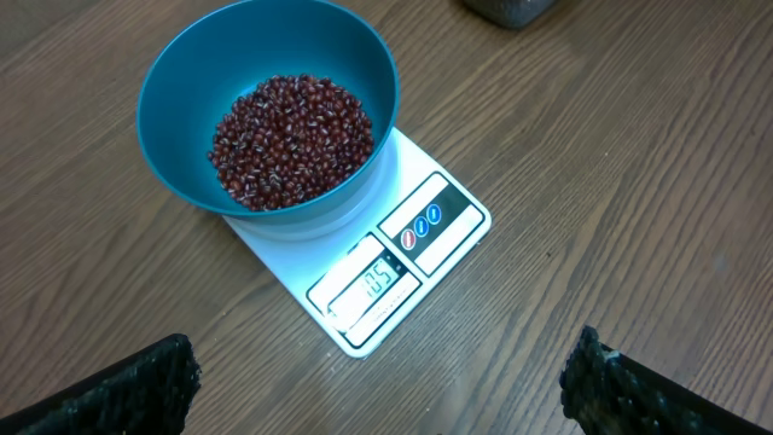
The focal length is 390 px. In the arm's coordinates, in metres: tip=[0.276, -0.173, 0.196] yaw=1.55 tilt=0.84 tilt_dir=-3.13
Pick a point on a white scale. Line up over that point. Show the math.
White scale: pixel (358, 261)
Where the gripper would land: (396, 370)
Error right in the picture: about -0.028 m
Error up in the picture: about 0.075 m
Picture right, in the arm's axes = (cos(yaw), sin(yaw)) = (cos(1.55), sin(1.55)) = (0.021, 1.000)
Picture up, in the arm's axes = (-sin(yaw), cos(yaw)) = (-1.000, 0.021)
Move = error right * picture right + error up * picture up = -0.028 * (0.021, 1.000) + 0.075 * (-1.000, 0.021) = (-0.076, -0.026) m
New position = tip + move = (0.276, -0.173) + (-0.076, -0.026) = (0.200, -0.199) m
Length of the move = sqrt((-0.076)^2 + (-0.026)^2) = 0.080 m
Lined up to begin with (within 0.02 m)? 0.080 >= 0.02, so no
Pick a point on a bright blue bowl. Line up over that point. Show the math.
Bright blue bowl: pixel (263, 38)
Where the gripper would land: (396, 370)
Error right in the picture: about -0.099 m
Error up in the picture: about 0.233 m
Picture right, in the arm's axes = (cos(yaw), sin(yaw)) = (cos(1.55), sin(1.55)) = (0.021, 1.000)
Picture up, in the arm's axes = (-sin(yaw), cos(yaw)) = (-1.000, 0.021)
Move = error right * picture right + error up * picture up = -0.099 * (0.021, 1.000) + 0.233 * (-1.000, 0.021) = (-0.235, -0.094) m
New position = tip + move = (0.276, -0.173) + (-0.235, -0.094) = (0.041, -0.267) m
Length of the move = sqrt((-0.235)^2 + (-0.094)^2) = 0.253 m
Lined up to begin with (within 0.02 m)? 0.253 >= 0.02, so no
